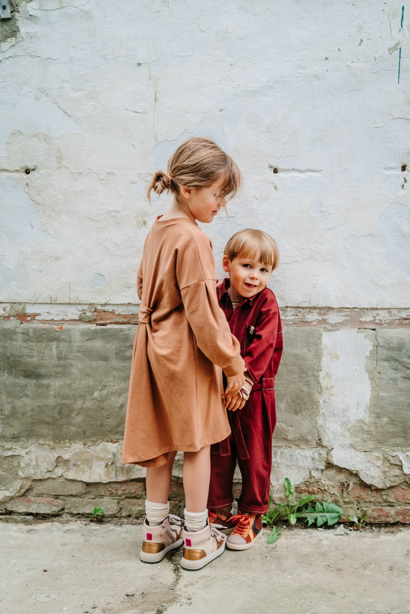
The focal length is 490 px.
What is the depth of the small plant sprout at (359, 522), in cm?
234.4
